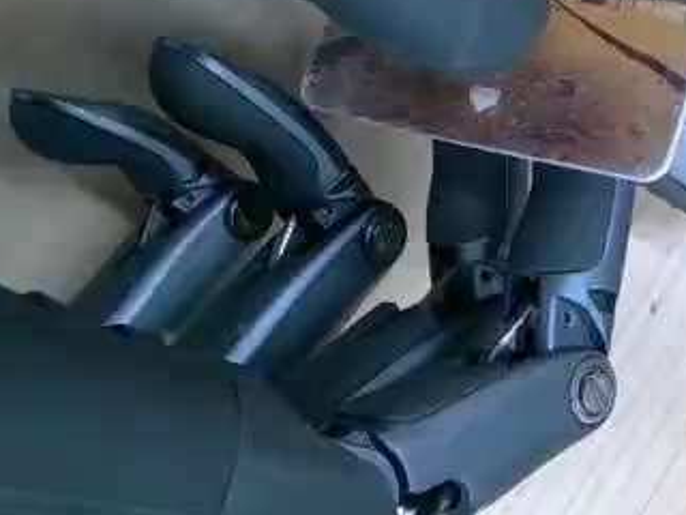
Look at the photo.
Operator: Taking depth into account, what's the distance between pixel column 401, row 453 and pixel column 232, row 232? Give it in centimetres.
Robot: Approximately 5.9 centimetres.
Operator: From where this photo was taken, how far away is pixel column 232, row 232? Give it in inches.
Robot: 6.1 inches from the camera.
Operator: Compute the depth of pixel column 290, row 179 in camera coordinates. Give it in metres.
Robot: Around 0.153 metres.
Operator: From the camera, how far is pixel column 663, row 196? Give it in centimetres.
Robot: The depth is 18.3 centimetres.
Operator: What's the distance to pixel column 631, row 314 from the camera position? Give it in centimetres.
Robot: The camera is 19.0 centimetres from pixel column 631, row 314.
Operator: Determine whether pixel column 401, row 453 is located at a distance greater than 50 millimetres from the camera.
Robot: yes
